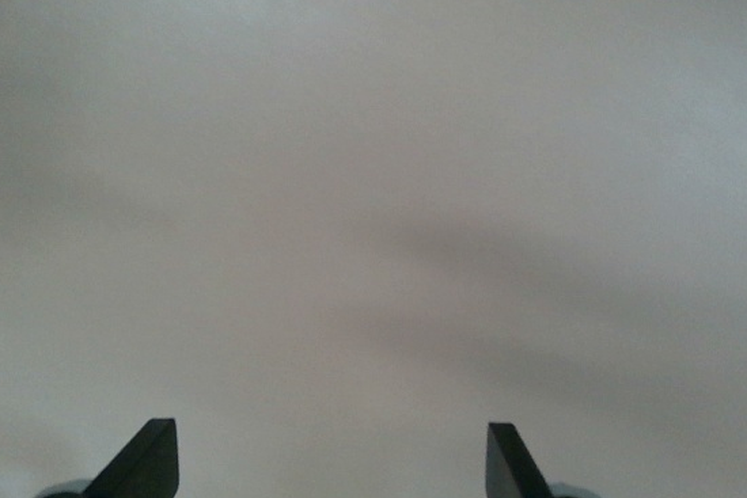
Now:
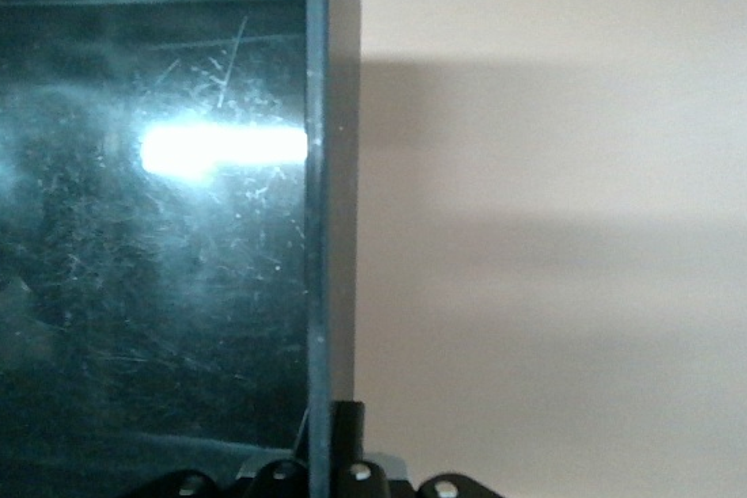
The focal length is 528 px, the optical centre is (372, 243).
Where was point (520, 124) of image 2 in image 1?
out of view
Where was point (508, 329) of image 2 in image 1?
[388, 96]
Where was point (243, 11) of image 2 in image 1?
out of view
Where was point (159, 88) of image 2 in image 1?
out of view
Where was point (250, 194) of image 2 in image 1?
out of view
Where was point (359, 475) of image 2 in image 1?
on the gripper
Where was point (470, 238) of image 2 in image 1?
[377, 21]
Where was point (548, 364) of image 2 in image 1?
[409, 129]
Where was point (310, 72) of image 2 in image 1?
out of view
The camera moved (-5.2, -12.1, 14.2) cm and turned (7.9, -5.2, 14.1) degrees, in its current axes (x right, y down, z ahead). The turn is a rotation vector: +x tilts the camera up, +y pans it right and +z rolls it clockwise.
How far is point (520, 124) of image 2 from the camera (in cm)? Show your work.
Match in image 1: out of view, so can't triangulate
Depth by eye ≈ 30.5 cm
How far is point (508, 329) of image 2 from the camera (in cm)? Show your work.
Match in image 1: (388, 96)
Lens distortion: small
Corrected for the turn = (388, 96) rotated by (-7.9, 5.2, -14.1) degrees = (408, 166)
Shift in y = 166 - 329 = -163 px
Pixels from centre = 166 - 243 = -77 px
Depth = (focal length × move down - pixels from centre × move ahead) / shift = (528 × (-12.1) - (-77) × 14.2) / (-163) = (-6388.8 - (-1093.4)) / (-163) = -5295.4 / (-163) = 32.5 cm
